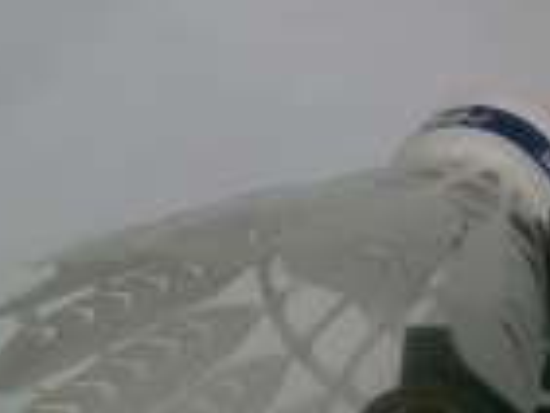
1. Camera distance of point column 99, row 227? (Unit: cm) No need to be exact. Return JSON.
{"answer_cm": 35}
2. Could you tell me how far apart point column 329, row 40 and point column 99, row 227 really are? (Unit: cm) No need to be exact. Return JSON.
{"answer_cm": 13}
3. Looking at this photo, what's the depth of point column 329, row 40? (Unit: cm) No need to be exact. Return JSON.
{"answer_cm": 38}
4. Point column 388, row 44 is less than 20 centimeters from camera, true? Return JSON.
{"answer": false}
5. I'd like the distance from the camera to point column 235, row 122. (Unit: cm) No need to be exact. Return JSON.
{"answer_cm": 37}
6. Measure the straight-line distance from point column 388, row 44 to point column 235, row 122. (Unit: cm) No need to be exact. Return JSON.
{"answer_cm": 8}
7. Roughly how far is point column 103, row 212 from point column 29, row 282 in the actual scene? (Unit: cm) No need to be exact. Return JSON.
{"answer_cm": 4}
